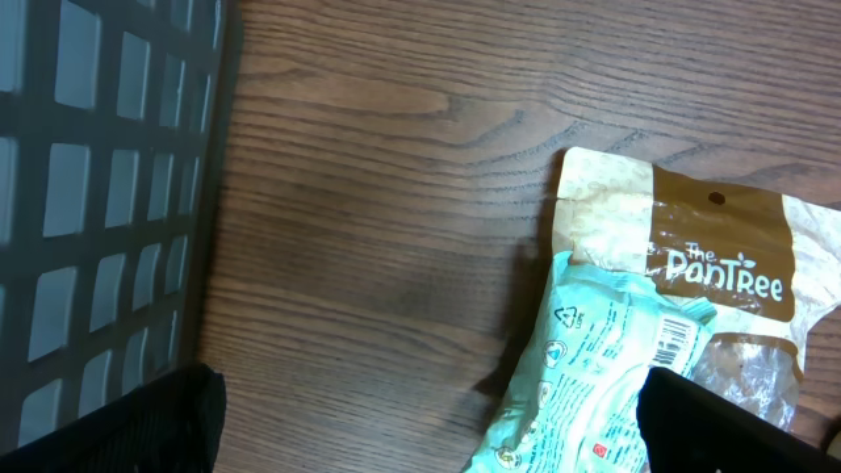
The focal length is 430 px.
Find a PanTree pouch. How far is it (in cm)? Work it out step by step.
Position in the image: (731, 243)
Edge pixels: (554, 239), (816, 321)
Size in the image = sqrt((816 - 554)^2 + (321 - 239)^2) = 275 px
Actual size: about 12.9 cm
Distance from the camera = focal length * actual size / size in the image = 430 * 12.9 / 275 = 20.2 cm
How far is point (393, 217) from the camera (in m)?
0.234
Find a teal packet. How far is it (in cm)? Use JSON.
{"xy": [614, 330], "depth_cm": 18.0}
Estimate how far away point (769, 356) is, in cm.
19.5
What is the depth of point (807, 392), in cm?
22.8
